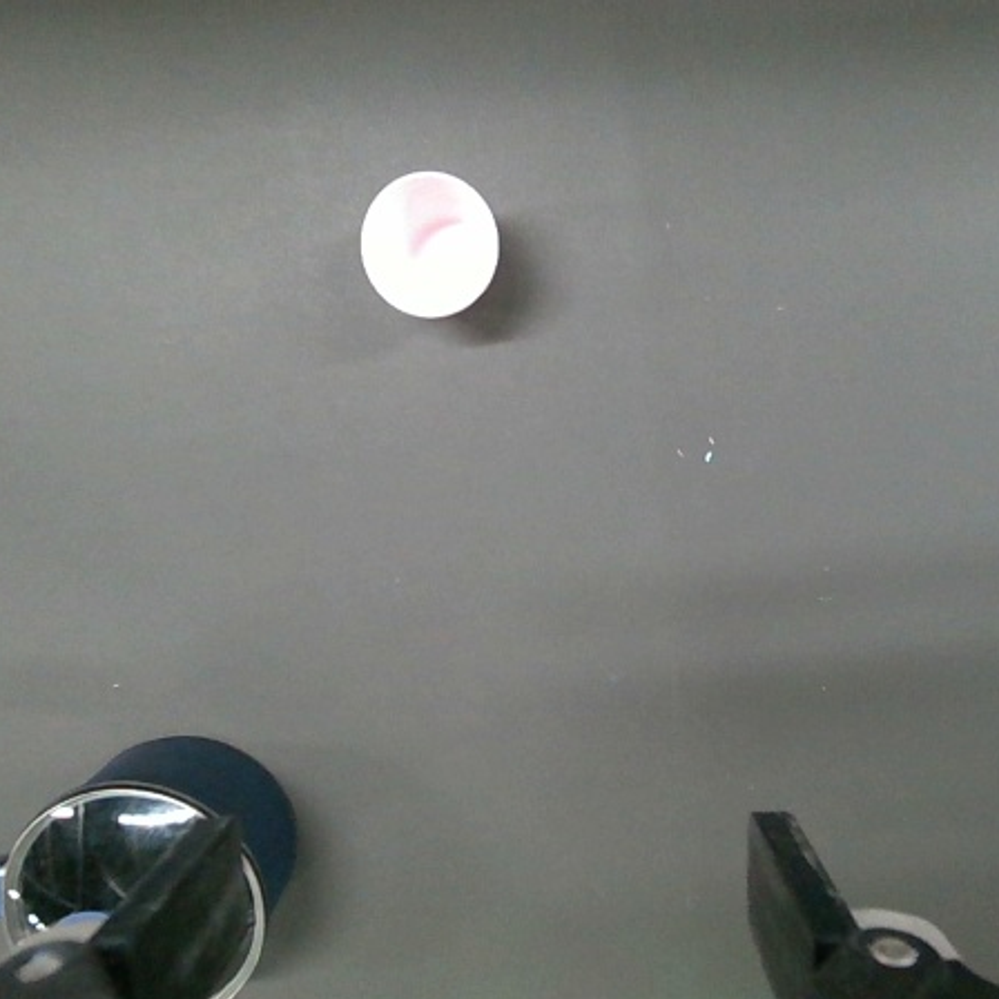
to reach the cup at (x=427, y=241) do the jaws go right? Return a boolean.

False

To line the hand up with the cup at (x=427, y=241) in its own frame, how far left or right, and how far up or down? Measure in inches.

2.5 in left, then 8.2 in up.

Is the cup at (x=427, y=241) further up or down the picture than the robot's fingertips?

Up.

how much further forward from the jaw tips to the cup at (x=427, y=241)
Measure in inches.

Approx. 14.0 in.

